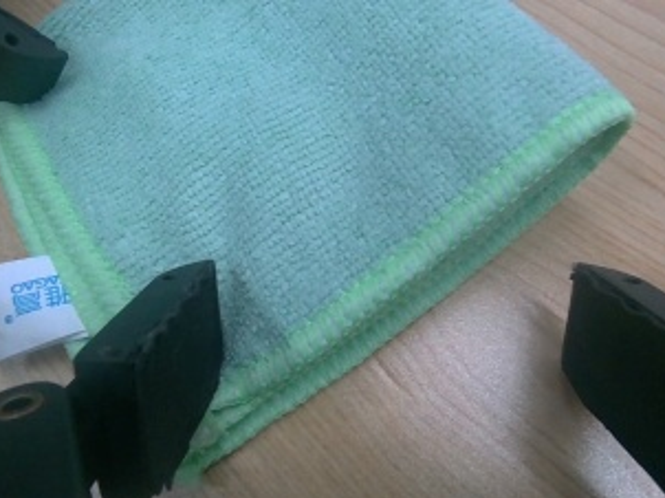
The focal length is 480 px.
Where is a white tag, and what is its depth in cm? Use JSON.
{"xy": [27, 320], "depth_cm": 10.3}
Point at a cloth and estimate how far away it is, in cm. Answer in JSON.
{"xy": [326, 144], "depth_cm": 10.5}
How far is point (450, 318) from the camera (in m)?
0.109
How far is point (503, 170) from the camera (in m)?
0.094
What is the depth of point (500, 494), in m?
0.093
